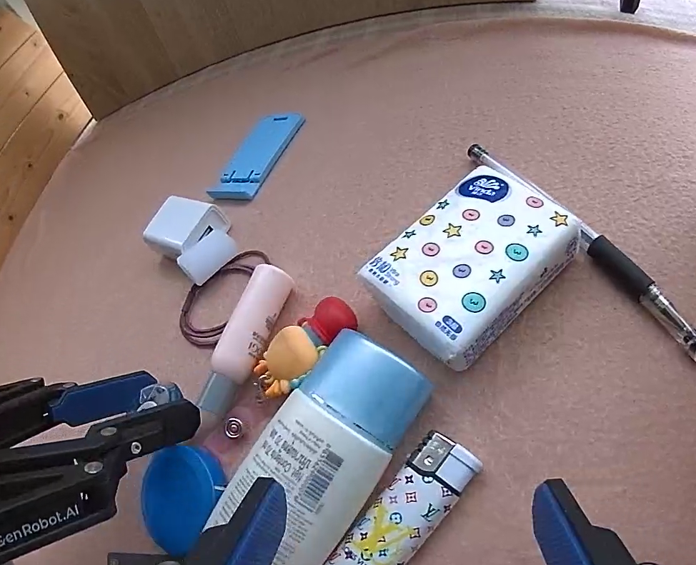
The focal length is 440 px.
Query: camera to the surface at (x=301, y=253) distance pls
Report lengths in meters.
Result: 0.227 m
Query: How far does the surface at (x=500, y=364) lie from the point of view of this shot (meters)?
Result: 0.160 m
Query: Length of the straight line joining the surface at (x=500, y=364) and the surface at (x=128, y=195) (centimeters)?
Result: 33.3 cm
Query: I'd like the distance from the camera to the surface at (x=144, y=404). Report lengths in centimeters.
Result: 19.4 cm
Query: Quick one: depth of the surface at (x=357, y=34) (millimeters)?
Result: 354 mm
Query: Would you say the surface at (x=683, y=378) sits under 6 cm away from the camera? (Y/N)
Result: N
